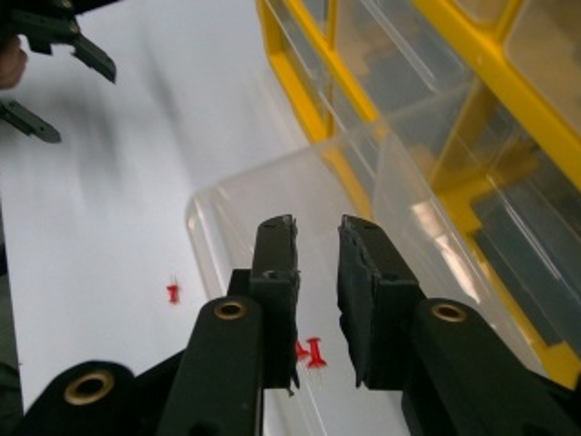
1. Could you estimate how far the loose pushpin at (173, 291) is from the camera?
323 millimeters
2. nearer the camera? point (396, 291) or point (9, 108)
point (396, 291)
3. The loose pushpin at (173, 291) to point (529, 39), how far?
288 millimeters
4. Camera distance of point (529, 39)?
117 millimeters
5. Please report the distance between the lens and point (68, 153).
400 millimeters
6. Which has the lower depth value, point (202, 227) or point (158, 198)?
point (202, 227)
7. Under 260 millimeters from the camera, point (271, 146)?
no
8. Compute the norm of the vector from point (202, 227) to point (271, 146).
264 millimeters
